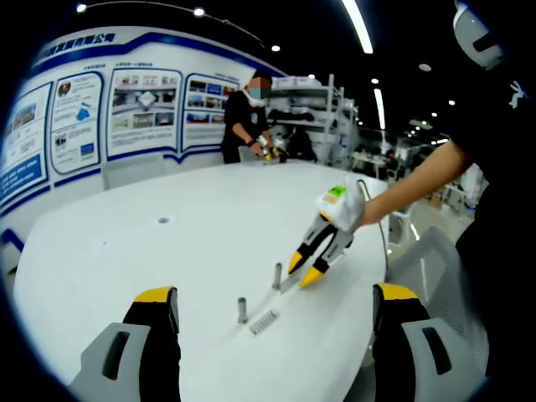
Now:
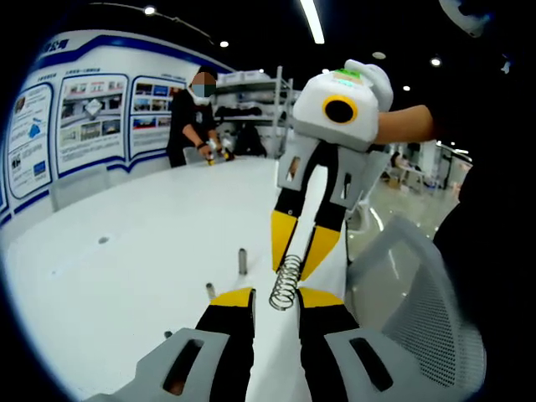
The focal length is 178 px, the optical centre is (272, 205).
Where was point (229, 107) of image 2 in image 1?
[282, 111]
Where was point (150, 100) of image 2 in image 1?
[204, 98]
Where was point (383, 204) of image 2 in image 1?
[423, 221]
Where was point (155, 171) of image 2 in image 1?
[208, 164]
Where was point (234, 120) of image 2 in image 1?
[287, 123]
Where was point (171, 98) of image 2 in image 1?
[225, 97]
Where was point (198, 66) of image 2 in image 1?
[251, 69]
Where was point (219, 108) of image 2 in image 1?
[272, 111]
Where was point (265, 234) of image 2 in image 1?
hidden
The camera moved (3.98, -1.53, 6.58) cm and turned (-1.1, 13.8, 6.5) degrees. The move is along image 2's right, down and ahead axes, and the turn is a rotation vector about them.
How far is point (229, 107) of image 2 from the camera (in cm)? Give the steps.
Match in image 1: (282, 111)
Lens distortion: too large to triangulate
Depth by eye ~ 230.7 cm
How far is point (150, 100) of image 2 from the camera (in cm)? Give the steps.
Match in image 1: (204, 98)
Lens distortion: too large to triangulate
Depth by eye ~ 161.6 cm
